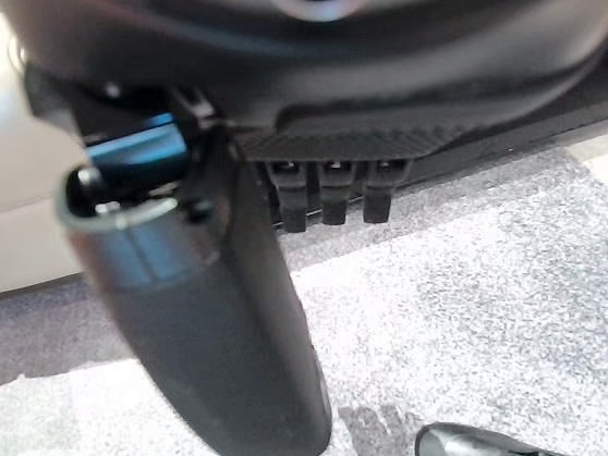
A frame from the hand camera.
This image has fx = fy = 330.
The z-distance from the camera to the spot at (551, 224) is forty-eight centimetres.
From the camera's viewpoint, the closer of the spot at (530, 170) and the spot at (283, 135) is the spot at (283, 135).
The spot at (391, 224) appears at a camera distance of fifty-two centimetres.
The vector from the spot at (283, 135) to the spot at (530, 170) has a length of fifty-nine centimetres.
